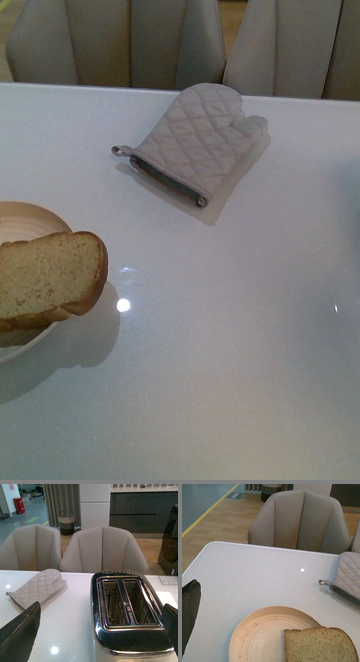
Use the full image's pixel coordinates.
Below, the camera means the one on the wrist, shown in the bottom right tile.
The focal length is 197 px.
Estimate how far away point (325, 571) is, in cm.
67.9
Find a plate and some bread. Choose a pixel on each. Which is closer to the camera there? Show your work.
Plate: at (253, 633), depth ≈ 45.5 cm
Bread: at (321, 644), depth ≈ 39.9 cm
Compare the depths: 39.9 < 45.5
Closer to the camera: bread
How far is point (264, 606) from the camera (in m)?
0.542
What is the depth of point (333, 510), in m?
0.811
